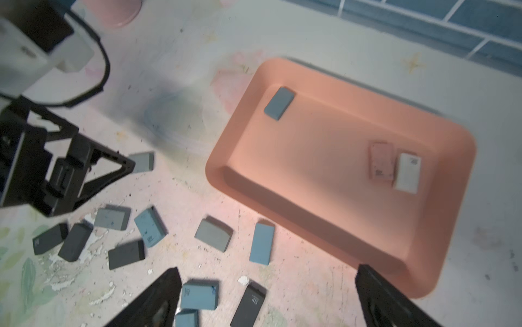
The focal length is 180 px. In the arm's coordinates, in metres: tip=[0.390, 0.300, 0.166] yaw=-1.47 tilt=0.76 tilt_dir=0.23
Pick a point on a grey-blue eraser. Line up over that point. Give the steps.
Grey-blue eraser: at (278, 105)
Spot straight below the gripper: (277, 245)
Offset right in the picture ≈ 0.004 m
Offset up in the picture ≈ 0.183 m
Picture right, in the arm's axes = (cos(yaw), sin(yaw)) = (cos(-1.47), sin(-1.47)) = (0.101, -0.995)
Picture up, in the arm's axes = (-sin(yaw), cos(yaw)) = (0.995, 0.101)
Move = offset right · picture right + offset up · picture up = 0.004 · (0.101, -0.995) + 0.183 · (0.995, 0.101) = (0.182, 0.015) m
Target = tip + move = (0.390, 0.300) + (0.182, 0.015) = (0.572, 0.315) m
Length of the move = √(0.182² + 0.015²) = 0.183 m
Lined up already (within 0.02 m)? 0.183 ≥ 0.02, so no
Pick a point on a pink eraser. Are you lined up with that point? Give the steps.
Pink eraser: at (381, 150)
Spot straight below the gripper: (277, 245)
Offset right in the picture ≈ 0.140 m
Offset up in the picture ≈ 0.114 m
Picture right, in the arm's axes = (cos(yaw), sin(yaw)) = (cos(-1.47), sin(-1.47)) = (0.101, -0.995)
Picture up, in the arm's axes = (-sin(yaw), cos(yaw)) = (0.995, 0.101)
Move = offset right · picture right + offset up · picture up = 0.140 · (0.101, -0.995) + 0.114 · (0.995, 0.101) = (0.128, -0.128) m
Target = tip + move = (0.390, 0.300) + (0.128, -0.128) = (0.518, 0.172) m
Length of the move = √(0.128² + (-0.128)²) = 0.181 m
Lined up (within 0.02 m)? 0.181 ≥ 0.02, so no
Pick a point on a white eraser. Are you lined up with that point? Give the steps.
White eraser: at (408, 162)
Spot straight below the gripper: (277, 245)
Offset right in the picture ≈ 0.172 m
Offset up in the picture ≈ 0.098 m
Picture right, in the arm's axes = (cos(yaw), sin(yaw)) = (cos(-1.47), sin(-1.47)) = (0.101, -0.995)
Picture up, in the arm's axes = (-sin(yaw), cos(yaw)) = (0.995, 0.101)
Move = offset right · picture right + offset up · picture up = 0.172 · (0.101, -0.995) + 0.098 · (0.995, 0.101) = (0.115, -0.161) m
Target = tip + move = (0.390, 0.300) + (0.115, -0.161) = (0.505, 0.139) m
Length of the move = √(0.115² + (-0.161)²) = 0.198 m
Lined up (within 0.02 m)? 0.198 ≥ 0.02, so no
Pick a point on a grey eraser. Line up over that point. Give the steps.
Grey eraser: at (144, 159)
Spot straight below the gripper: (277, 245)
Offset right in the picture ≈ -0.206 m
Offset up in the picture ≈ 0.112 m
Picture right, in the arm's axes = (cos(yaw), sin(yaw)) = (cos(-1.47), sin(-1.47)) = (0.101, -0.995)
Picture up, in the arm's axes = (-sin(yaw), cos(yaw)) = (0.995, 0.101)
Move = offset right · picture right + offset up · picture up = -0.206 · (0.101, -0.995) + 0.112 · (0.995, 0.101) = (0.091, 0.216) m
Target = tip + move = (0.390, 0.300) + (0.091, 0.216) = (0.481, 0.516) m
Length of the move = √(0.091² + 0.216²) = 0.234 m
Lined up already (within 0.02 m)? 0.234 ≥ 0.02, so no
